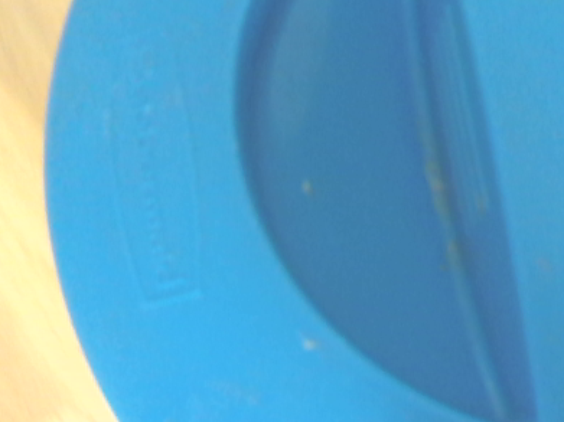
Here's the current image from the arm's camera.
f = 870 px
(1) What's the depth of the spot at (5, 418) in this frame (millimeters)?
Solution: I'd estimate 369 millimeters.
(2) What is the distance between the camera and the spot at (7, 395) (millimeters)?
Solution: The spot at (7, 395) sits about 368 millimeters away.
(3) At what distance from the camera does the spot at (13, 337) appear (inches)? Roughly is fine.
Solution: The depth is 14 inches.
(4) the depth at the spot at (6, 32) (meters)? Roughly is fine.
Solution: Approximately 0.35 meters.
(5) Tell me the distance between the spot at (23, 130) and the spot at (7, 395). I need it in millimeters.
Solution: About 109 millimeters, straight-line.
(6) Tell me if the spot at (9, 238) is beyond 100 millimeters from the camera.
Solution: yes
